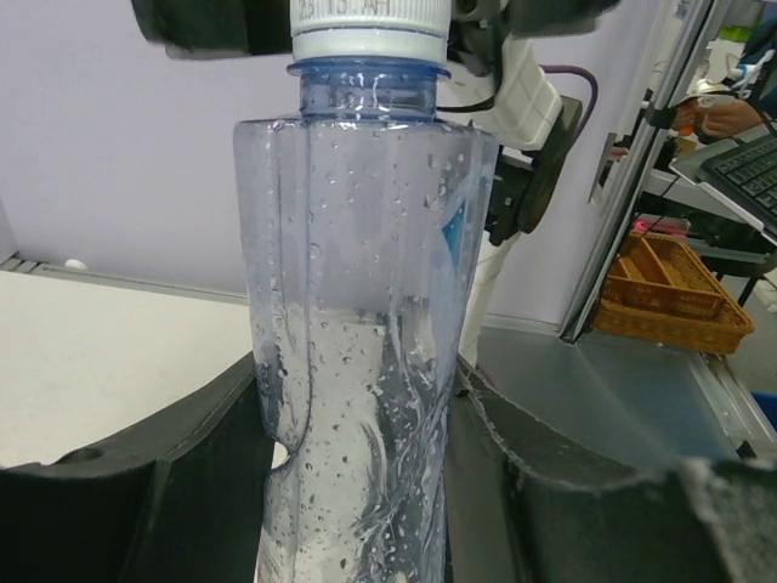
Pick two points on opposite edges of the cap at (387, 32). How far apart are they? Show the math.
True span ≈ 2.8 cm
Endpoints: (291, 32), (447, 32)
Span in the image = 447 − 291 = 156 px
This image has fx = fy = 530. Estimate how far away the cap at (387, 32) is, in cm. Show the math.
Depth = focal length × true span / span in the image = 530 × 2.8 / 156 = 9.5 cm
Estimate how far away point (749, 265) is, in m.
1.358
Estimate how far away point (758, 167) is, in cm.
60.3
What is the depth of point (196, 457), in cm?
7.7
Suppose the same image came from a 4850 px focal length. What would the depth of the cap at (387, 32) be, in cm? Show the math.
Depth = focal length × true span / span in the image = 4850 × 2.8 / 156 = 87.1 cm
